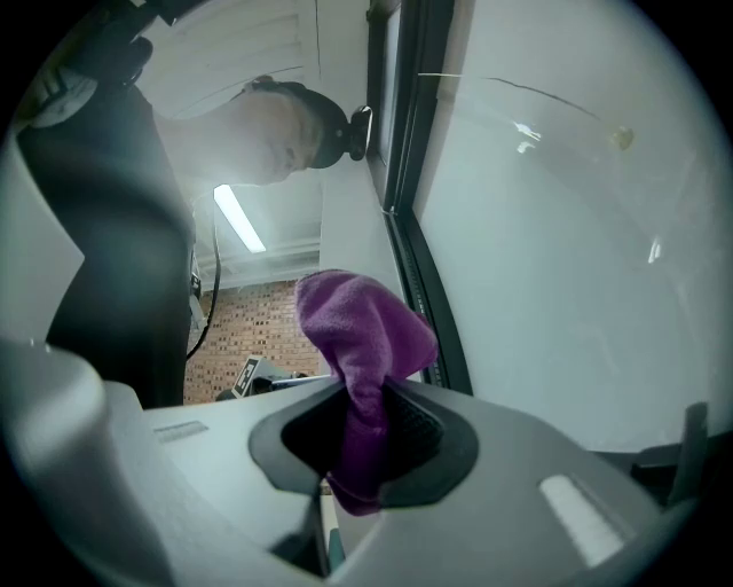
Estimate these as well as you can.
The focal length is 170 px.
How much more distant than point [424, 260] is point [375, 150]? ~519 millimetres
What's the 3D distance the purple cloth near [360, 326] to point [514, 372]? ~321 millimetres
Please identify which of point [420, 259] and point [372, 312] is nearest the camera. point [372, 312]
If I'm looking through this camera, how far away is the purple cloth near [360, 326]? ~96 millimetres
